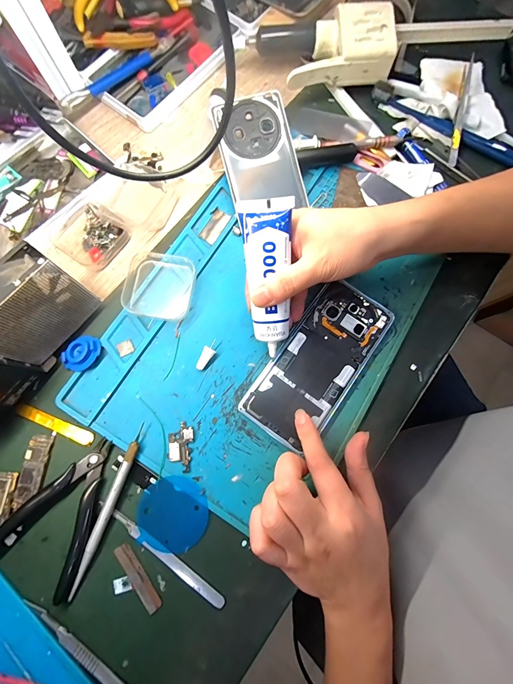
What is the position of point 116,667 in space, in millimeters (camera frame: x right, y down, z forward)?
(-110, 256, 231)

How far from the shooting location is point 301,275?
0.228m

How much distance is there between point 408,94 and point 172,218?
1.038 feet

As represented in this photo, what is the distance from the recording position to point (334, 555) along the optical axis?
208 millimetres

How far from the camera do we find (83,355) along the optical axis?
0.272 m

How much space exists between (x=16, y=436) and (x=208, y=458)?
17.4 centimetres

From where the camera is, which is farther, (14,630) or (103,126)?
(103,126)

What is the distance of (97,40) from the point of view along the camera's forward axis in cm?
33.0

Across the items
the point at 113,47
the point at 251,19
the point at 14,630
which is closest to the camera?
the point at 14,630

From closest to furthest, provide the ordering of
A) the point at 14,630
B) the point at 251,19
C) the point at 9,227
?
1. the point at 14,630
2. the point at 9,227
3. the point at 251,19

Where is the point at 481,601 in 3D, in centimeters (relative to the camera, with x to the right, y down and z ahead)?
(15.5, 17.9, 20.2)

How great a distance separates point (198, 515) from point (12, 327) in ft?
0.689

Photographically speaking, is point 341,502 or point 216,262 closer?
point 341,502

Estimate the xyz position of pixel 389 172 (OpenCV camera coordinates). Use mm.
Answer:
(145, -185, 320)

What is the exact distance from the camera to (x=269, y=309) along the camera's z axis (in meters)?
0.247

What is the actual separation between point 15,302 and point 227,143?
0.805 ft

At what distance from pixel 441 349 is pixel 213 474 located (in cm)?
25.1

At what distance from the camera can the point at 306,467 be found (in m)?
0.234

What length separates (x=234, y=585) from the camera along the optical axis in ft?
0.811

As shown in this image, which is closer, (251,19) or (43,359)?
(43,359)

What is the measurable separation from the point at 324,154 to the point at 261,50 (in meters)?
0.150

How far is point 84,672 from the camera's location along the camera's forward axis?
0.746 feet

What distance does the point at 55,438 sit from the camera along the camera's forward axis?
0.870 ft
